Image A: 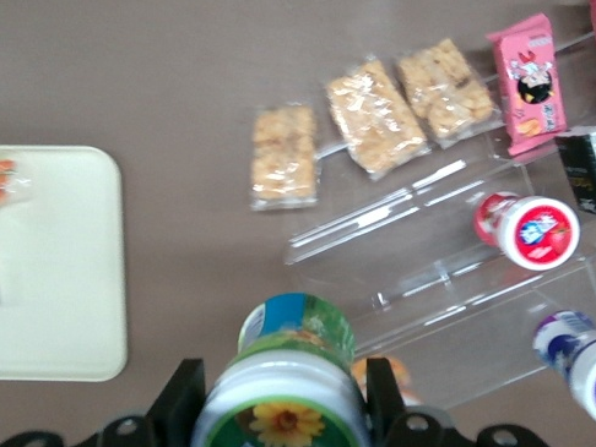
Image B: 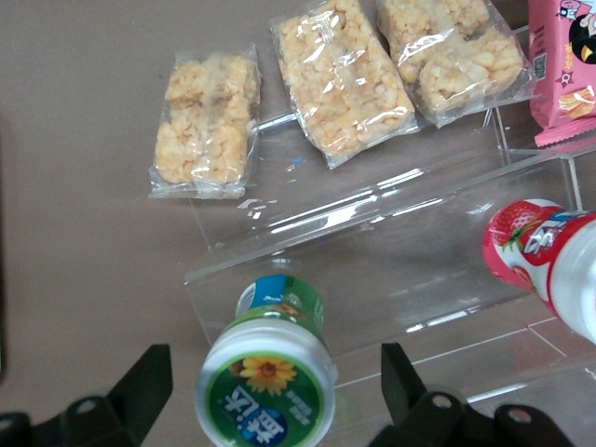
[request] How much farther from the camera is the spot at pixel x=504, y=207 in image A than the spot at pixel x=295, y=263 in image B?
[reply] 7.2 cm.
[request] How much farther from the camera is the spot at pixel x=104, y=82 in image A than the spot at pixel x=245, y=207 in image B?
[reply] 22.3 cm.
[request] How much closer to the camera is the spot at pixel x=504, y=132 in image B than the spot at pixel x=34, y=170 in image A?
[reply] 25.3 cm.
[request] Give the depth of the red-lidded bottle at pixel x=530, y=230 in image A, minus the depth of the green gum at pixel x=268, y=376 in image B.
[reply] 21.0 cm.
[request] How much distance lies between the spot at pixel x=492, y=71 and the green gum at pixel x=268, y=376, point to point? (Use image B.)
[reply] Approximately 21.9 cm.
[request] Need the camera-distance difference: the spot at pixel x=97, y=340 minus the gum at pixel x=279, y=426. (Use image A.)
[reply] Approximately 41.8 cm.
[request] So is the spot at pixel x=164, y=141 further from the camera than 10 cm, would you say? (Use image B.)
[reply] Yes.
